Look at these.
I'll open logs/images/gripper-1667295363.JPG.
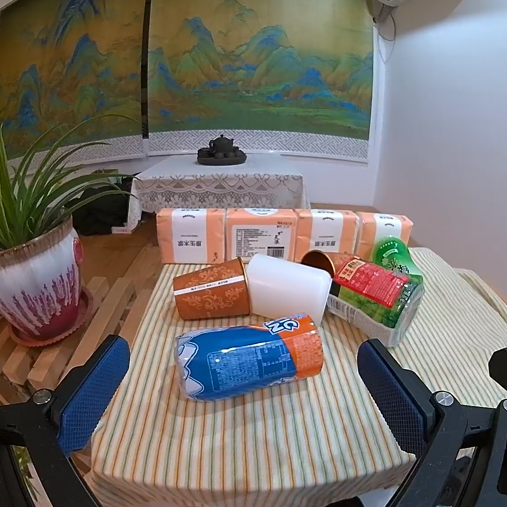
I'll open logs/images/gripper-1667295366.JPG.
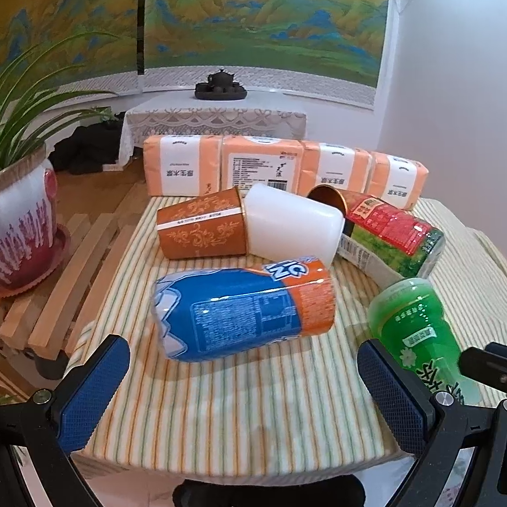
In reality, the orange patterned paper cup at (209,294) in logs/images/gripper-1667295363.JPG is 6.1cm wide.
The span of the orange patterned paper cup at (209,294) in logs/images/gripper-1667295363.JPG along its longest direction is 8.5cm.
